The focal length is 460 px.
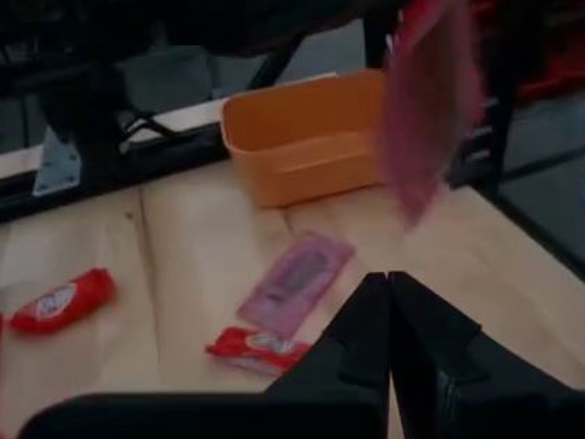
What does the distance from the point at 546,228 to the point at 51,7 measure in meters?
0.416

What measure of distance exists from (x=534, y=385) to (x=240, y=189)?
1.602ft

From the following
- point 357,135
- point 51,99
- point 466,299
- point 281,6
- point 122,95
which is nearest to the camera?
point 281,6

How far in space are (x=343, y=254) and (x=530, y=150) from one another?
1.840 meters

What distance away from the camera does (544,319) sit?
33.3 centimetres

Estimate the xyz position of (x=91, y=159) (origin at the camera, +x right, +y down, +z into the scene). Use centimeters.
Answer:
(-22.8, -6.9, 54.6)

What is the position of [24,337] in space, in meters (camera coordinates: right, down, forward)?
(-0.221, 0.098, 0.405)

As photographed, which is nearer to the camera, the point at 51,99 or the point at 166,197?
the point at 51,99

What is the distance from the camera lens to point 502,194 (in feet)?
1.493

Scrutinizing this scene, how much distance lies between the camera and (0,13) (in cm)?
11.7

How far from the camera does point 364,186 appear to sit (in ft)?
1.605

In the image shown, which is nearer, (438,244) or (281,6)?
(281,6)

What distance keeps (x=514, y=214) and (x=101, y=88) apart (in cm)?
44.2

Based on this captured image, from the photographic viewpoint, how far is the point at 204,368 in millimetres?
351

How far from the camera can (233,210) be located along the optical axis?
501 mm

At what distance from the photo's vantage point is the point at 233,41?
0.449ft

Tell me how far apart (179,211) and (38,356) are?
19.1cm

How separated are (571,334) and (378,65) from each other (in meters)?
0.390

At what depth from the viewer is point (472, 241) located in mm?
409

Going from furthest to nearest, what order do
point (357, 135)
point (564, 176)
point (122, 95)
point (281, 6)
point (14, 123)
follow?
point (14, 123) > point (564, 176) > point (357, 135) > point (122, 95) > point (281, 6)

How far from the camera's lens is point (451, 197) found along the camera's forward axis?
0.463 m

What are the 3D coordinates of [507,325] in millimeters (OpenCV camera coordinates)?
(164, 80, 334)

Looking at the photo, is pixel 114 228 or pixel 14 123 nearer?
pixel 114 228
